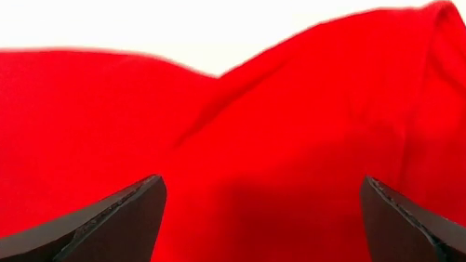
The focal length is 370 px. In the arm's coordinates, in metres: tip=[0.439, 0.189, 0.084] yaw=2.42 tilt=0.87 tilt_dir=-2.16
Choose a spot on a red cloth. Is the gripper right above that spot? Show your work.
Red cloth: at (296, 196)
Going straight down, the gripper lands at: (281, 172)
Offset right in the picture ≈ 0.008 m
Offset up in the picture ≈ -0.013 m
Picture right, in the arm's axes = (cos(yaw), sin(yaw)) = (cos(2.42), sin(2.42)) = (-0.751, 0.661)
Picture up, in the arm's axes = (-sin(yaw), cos(yaw)) = (-0.661, -0.751)
Move = offset right × picture right + offset up × picture up = 0.008 × (-0.751, 0.661) + (-0.013) × (-0.661, -0.751) = (0.003, 0.015) m
New position = tip + move = (0.439, 0.189) + (0.003, 0.015) = (0.442, 0.204) m
Distance to move = √(0.003² + 0.015²) = 0.015 m
Lined up (within 0.02 m)? 0.015 < 0.02, so yes
